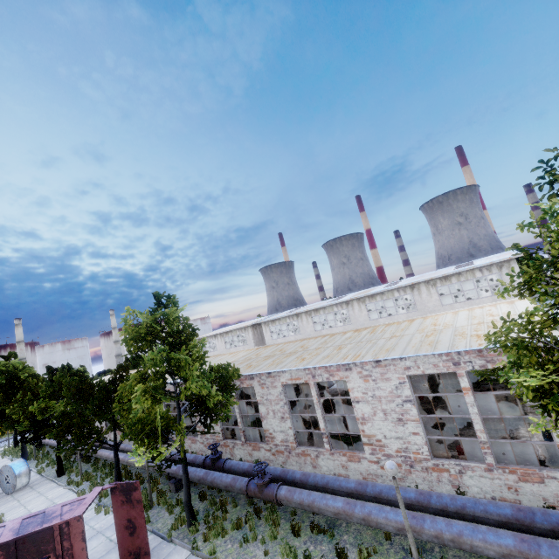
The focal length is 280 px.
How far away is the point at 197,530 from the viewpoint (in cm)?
1133

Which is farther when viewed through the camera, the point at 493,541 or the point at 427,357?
the point at 427,357

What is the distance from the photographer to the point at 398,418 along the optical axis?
11047 mm

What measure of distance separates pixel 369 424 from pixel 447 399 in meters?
9.38

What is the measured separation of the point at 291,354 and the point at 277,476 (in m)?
6.49

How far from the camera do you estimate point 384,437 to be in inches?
449

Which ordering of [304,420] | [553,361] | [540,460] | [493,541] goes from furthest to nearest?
[304,420] → [540,460] → [493,541] → [553,361]

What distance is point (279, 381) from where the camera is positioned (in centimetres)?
1461

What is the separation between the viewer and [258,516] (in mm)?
11188

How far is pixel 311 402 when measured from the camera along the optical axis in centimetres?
1720

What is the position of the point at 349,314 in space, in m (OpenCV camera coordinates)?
(8.99, 4.41, 35.72)

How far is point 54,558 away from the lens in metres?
8.36

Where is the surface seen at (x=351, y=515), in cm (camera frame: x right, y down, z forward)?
(226, 740, 876)

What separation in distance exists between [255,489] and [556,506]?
32.4ft

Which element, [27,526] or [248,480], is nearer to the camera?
[27,526]

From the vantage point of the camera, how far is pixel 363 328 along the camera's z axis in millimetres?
17625

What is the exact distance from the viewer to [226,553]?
989 centimetres

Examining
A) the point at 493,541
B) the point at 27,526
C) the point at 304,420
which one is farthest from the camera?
the point at 304,420

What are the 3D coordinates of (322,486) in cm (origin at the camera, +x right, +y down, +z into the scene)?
(163, 782, 1054)

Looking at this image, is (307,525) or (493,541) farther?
(307,525)

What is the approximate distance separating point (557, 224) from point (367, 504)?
29.9ft

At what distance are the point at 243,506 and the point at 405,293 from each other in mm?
26404

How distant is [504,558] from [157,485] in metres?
16.5
